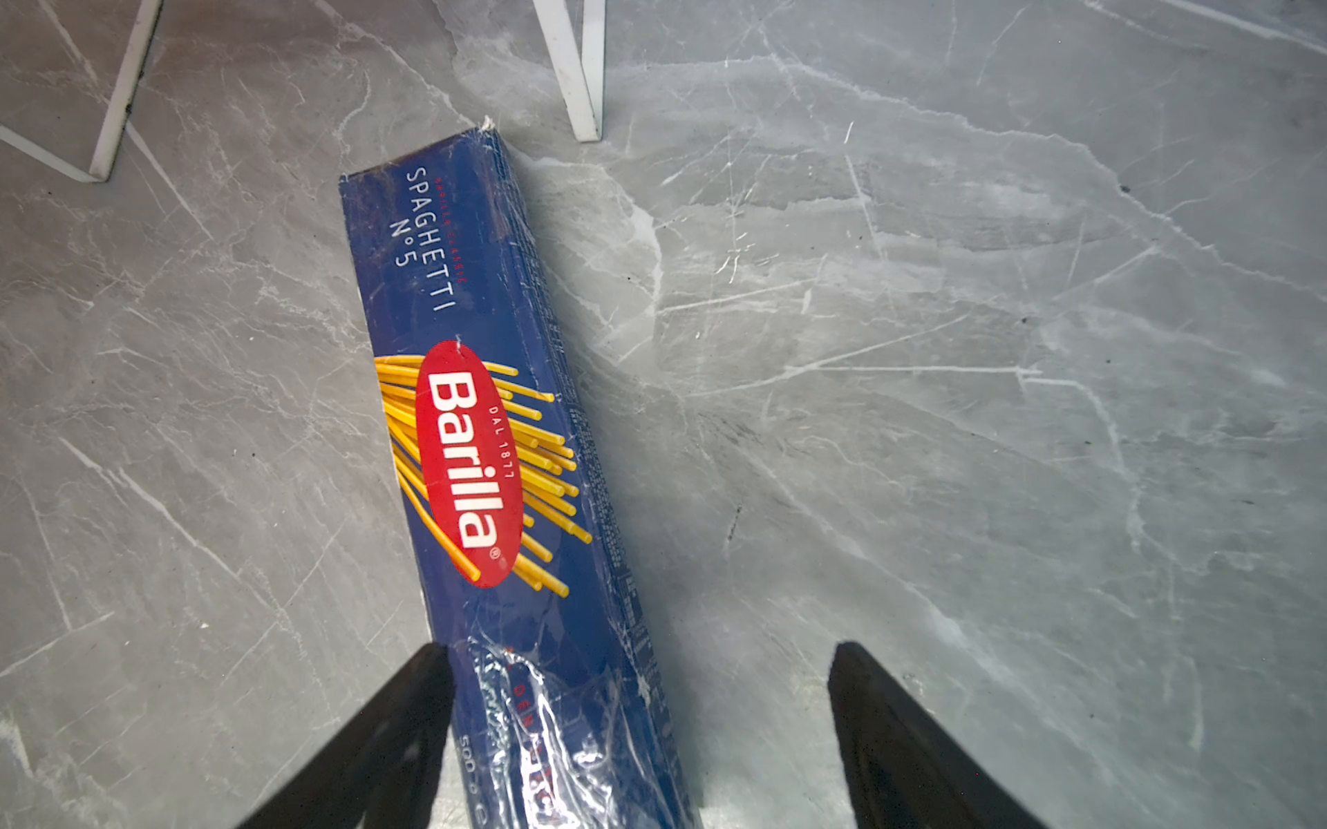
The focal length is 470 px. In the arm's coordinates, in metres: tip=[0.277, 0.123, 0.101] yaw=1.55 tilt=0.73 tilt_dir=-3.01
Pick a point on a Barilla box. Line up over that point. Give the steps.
Barilla box: at (488, 401)
Spot straight below the gripper: (673, 600)
Error right in the image ≈ -0.062 m
Error up in the image ≈ 0.066 m
Image right, in the arm's axes = (cos(yaw), sin(yaw)) = (cos(1.55), sin(1.55)) = (0.021, 1.000)
Image up, in the arm's axes = (-sin(yaw), cos(yaw)) = (-1.000, 0.021)
Move = error right * image right + error up * image up = -0.062 * (0.021, 1.000) + 0.066 * (-1.000, 0.021) = (-0.067, -0.061) m
New position = tip + move = (0.277, 0.123) + (-0.067, -0.061) = (0.210, 0.062) m
Length of the move = sqrt((-0.067)^2 + (-0.061)^2) = 0.091 m
Already lined up (within 0.02 m)? 0.091 >= 0.02, so no
